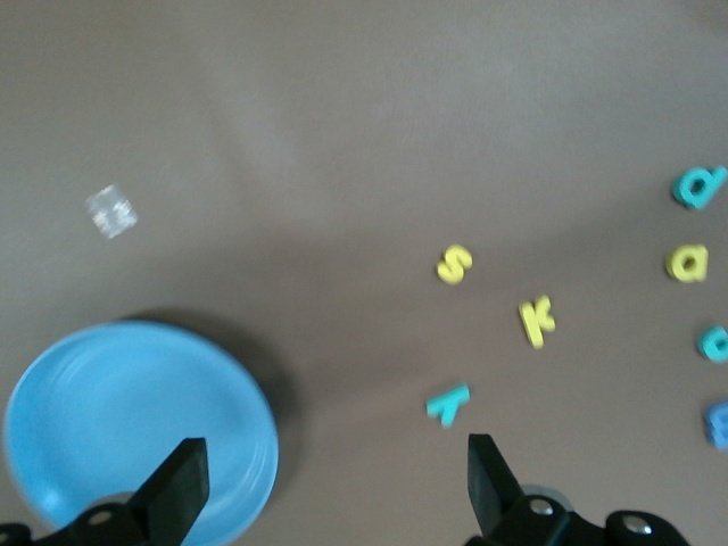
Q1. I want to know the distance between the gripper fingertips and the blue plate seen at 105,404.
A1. About 259 mm

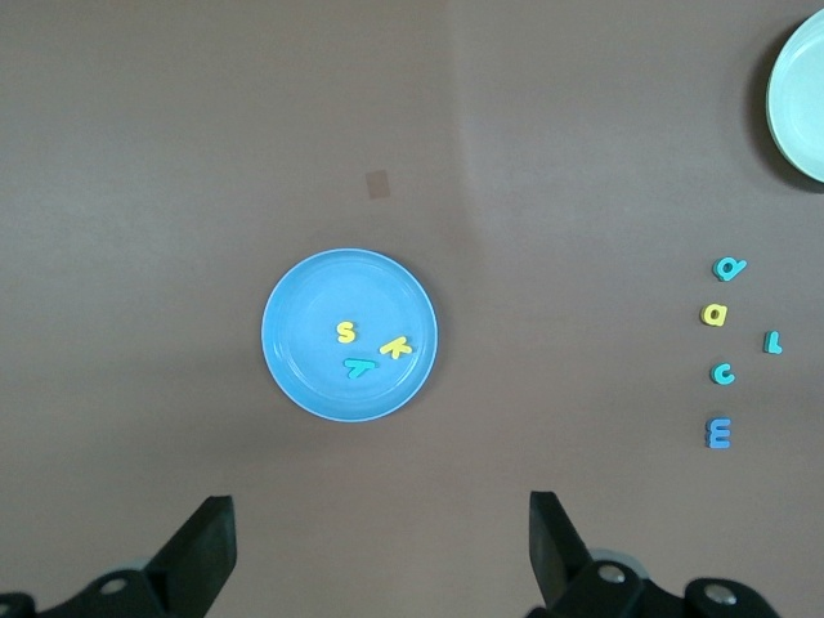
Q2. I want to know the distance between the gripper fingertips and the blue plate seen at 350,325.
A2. About 420 mm

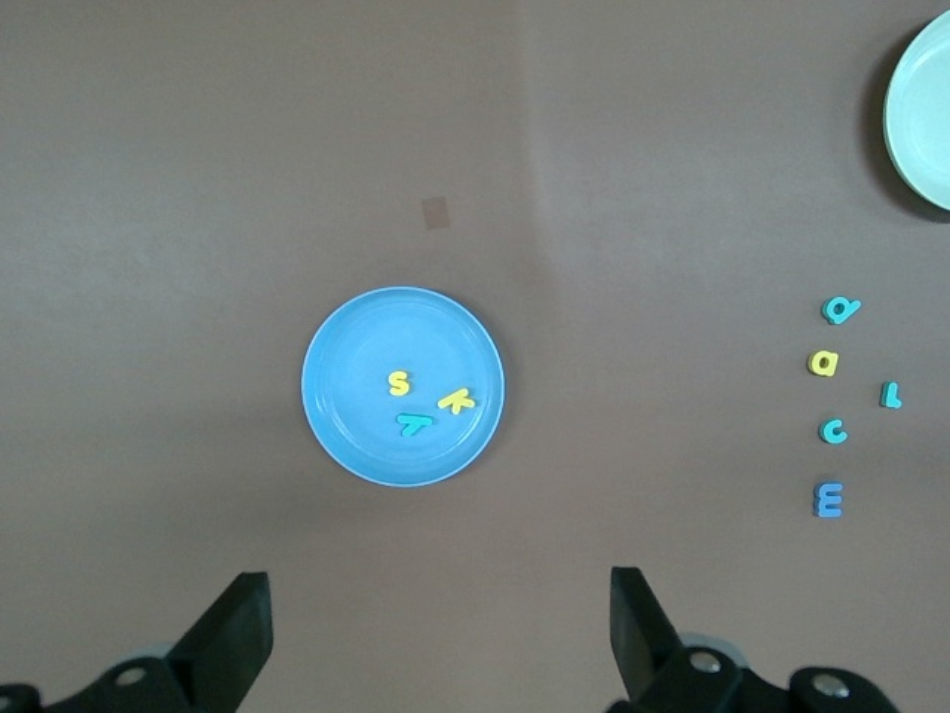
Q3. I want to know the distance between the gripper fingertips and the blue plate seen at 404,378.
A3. About 420 mm

